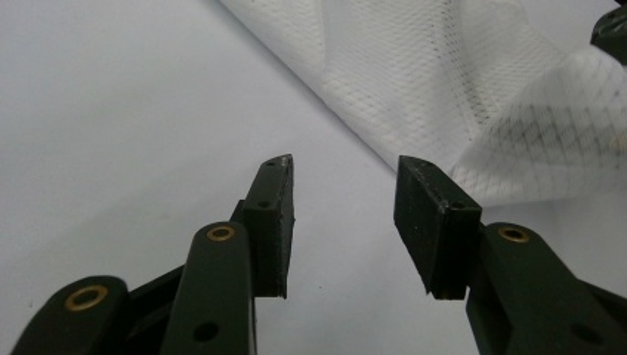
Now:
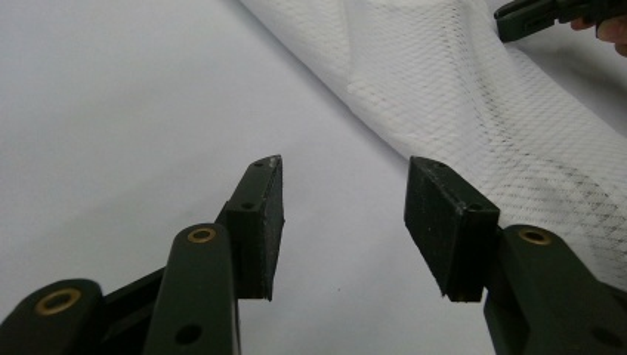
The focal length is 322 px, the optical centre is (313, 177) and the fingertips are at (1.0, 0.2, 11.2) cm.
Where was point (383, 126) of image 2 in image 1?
[362, 124]
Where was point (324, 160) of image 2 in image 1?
[311, 159]
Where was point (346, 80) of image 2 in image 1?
[321, 80]
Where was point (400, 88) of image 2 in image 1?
[378, 86]
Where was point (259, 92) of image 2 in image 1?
[246, 92]
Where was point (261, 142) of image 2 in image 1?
[254, 142]
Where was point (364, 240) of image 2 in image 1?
[352, 239]
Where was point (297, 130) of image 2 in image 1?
[285, 130]
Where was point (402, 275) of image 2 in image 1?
[389, 274]
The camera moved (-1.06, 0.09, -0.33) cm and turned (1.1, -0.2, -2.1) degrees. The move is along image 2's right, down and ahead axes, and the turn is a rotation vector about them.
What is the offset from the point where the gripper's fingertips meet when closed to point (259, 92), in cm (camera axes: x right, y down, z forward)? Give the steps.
In image 1: (246, 92)
Lens distortion: small
Corrected for the turn = (246, 92) rotated by (-1.1, 0.2, 2.1) degrees = (251, 96)
Shift in x = 251 - 259 = -8 px, too small to triangulate
Estimated depth ≈ 19.4 cm
Right of the camera = (x - centre x) · depth / focal length = (259 - 313) · 19.4 / 322 = -3.3 cm
Down from the camera = (y - centre y) · depth / focal length = (92 - 177) · 19.4 / 322 = -5.1 cm
From the fingertips = (right, down, depth) - fingertips = (-3.3, -5.1, 19.4) - (1.0, 0.2, 11.2) = (-4.3, -5.3, 8.2) cm
Between the fingers? no
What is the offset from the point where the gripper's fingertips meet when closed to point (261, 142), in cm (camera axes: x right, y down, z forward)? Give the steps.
In image 1: (254, 142)
Lens distortion: small
Corrected for the turn = (254, 142) rotated by (-1.1, 0.2, 2.1) degrees = (256, 146)
Shift in x = 256 - 261 = -5 px, too small to triangulate
Estimated depth ≈ 18.0 cm
Right of the camera = (x - centre x) · depth / focal length = (261 - 313) · 18.0 / 322 = -2.9 cm
Down from the camera = (y - centre y) · depth / focal length = (142 - 177) · 18.0 / 322 = -2.0 cm
From the fingertips = (right, down, depth) - fingertips = (-2.9, -2.0, 18.0) - (1.0, 0.2, 11.2) = (-3.9, -2.2, 6.8) cm
Between the fingers? no
